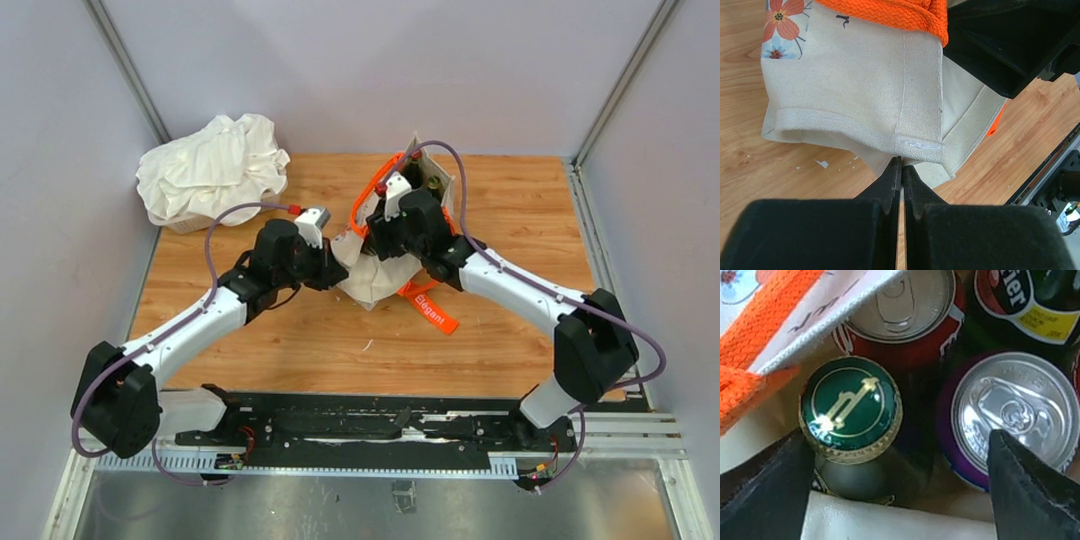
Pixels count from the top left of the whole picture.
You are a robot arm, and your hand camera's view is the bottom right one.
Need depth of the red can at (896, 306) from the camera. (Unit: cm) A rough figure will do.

20 cm.

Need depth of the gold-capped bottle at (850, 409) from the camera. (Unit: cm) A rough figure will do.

13 cm.

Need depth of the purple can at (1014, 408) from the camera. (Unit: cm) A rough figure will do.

20 cm.

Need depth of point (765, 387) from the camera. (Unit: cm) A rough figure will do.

12 cm.

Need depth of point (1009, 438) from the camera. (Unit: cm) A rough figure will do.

13 cm.

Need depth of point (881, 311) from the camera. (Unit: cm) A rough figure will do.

20 cm.

